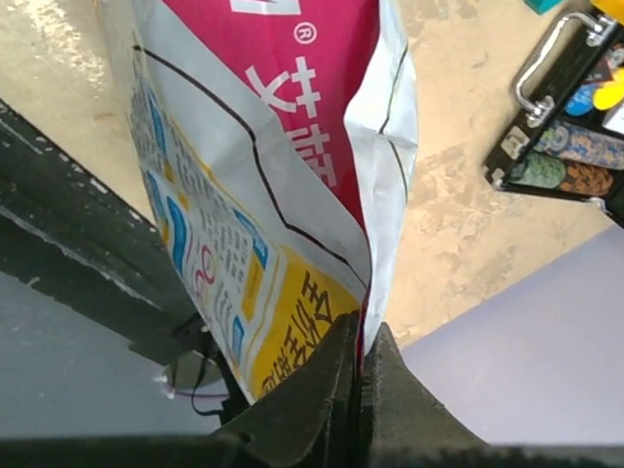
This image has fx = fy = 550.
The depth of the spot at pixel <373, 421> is 80mm.
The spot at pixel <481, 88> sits 525mm from the camera.
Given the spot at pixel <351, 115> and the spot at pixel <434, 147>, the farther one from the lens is the spot at pixel <434, 147>.
